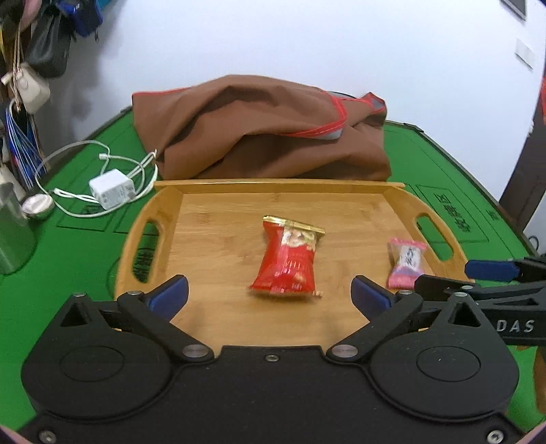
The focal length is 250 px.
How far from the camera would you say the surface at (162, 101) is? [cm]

52.6

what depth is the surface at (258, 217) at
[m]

0.311

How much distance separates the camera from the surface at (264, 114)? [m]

0.321

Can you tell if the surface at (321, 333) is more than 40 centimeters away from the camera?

no

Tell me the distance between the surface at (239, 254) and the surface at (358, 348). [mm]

210

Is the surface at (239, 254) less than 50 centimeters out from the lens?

yes

